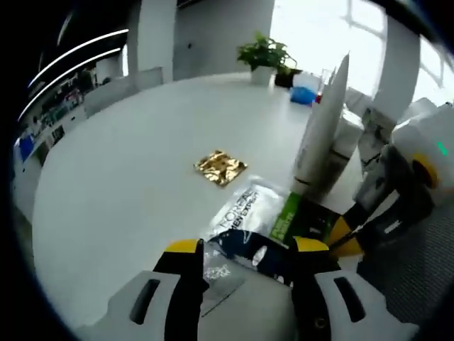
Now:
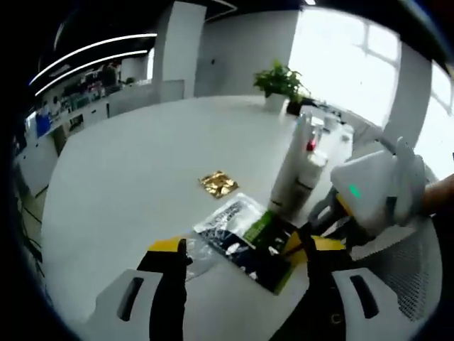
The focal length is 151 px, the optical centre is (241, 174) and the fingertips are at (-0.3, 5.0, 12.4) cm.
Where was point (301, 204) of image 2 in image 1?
[334, 180]
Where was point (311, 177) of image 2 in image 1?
[349, 143]
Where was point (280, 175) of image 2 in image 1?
[308, 144]
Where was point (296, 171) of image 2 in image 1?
[332, 137]
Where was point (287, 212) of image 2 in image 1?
[315, 192]
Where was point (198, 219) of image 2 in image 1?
[204, 220]
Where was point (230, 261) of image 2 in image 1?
[259, 272]
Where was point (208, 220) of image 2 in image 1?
[217, 220]
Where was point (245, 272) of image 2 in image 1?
[284, 283]
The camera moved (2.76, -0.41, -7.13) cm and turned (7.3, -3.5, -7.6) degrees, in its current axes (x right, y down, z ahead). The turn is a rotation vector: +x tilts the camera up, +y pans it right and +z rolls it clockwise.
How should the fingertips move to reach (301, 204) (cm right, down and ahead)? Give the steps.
Same point in image 1: (334, 180)
Lens distortion: too large to triangulate
Estimated depth ≈ 22.3 cm
Right of the camera ≈ 9.4 cm
Down from the camera ≈ 4.6 cm
From the fingertips = (right, down, depth) − fingertips = (9.4, 4.6, 22.3) − (-0.3, 5.0, 12.4) = (9.7, -0.4, 9.9) cm
Is that point where the fingertips would close? no
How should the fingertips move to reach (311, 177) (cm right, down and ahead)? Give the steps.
Same point in image 1: (349, 143)
Lens distortion: too large to triangulate
Estimated depth ≈ 19.6 cm
Right of the camera ≈ 9.9 cm
Down from the camera ≈ 0.3 cm
From the fingertips = (right, down, depth) − fingertips = (9.9, 0.3, 19.6) − (-0.3, 5.0, 12.4) = (10.2, -4.7, 7.2) cm
Is that point where the fingertips would close? no
